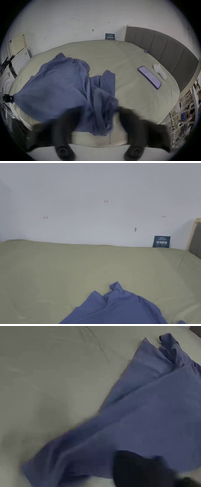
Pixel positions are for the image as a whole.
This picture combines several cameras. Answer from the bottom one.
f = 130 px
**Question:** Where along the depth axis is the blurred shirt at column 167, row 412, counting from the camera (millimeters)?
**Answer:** 254 millimeters

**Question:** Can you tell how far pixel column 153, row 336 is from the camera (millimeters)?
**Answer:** 468 millimeters

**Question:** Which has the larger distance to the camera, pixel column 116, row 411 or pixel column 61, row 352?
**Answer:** pixel column 61, row 352

